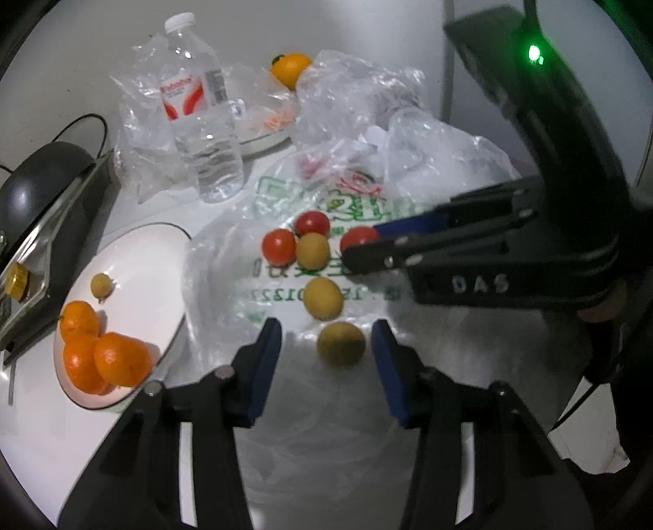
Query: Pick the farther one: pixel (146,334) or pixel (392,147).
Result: pixel (392,147)
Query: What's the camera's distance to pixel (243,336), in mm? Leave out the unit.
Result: 143
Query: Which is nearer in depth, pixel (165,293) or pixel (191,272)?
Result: pixel (191,272)
